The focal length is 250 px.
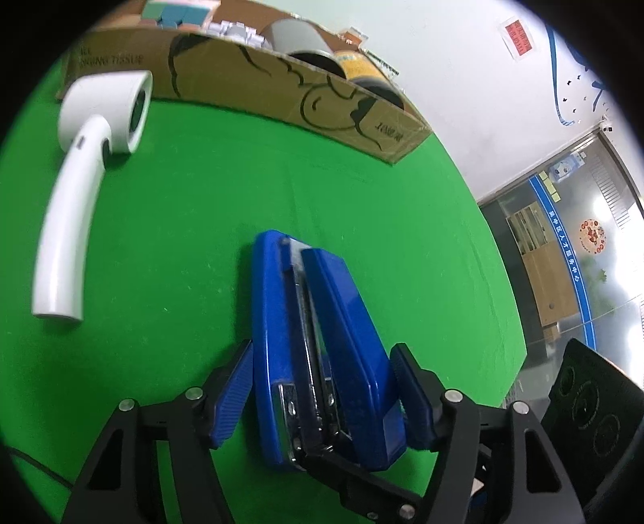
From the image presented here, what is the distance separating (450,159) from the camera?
24.78 inches

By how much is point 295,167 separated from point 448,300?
227 millimetres

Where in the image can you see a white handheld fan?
[88,169]

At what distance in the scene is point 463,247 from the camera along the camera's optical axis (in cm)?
36.8

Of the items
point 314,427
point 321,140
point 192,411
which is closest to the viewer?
point 192,411

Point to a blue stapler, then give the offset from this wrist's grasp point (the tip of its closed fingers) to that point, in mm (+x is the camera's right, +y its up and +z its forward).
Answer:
(318,343), offset (-2, 4, -14)

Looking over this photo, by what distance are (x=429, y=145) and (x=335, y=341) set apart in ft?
2.06

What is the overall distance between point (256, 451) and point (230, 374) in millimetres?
57

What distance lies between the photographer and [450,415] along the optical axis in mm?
64

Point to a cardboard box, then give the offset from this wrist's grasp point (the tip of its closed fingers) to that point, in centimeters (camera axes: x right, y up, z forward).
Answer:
[281, 85], offset (-3.5, 20.1, 3.3)

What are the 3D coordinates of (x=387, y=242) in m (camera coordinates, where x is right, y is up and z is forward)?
(0.063, 0.036, 0.236)

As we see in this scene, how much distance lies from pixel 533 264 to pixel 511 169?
0.85 metres

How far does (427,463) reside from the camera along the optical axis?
0.536 ft

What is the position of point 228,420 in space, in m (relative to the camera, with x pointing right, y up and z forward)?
(-0.032, -0.048, 0.071)

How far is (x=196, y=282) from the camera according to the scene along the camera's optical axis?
0.396 feet

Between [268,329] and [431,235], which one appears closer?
[268,329]

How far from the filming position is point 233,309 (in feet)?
0.42

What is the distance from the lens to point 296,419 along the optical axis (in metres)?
0.10

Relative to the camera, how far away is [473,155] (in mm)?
1329

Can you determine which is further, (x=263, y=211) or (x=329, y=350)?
(x=263, y=211)
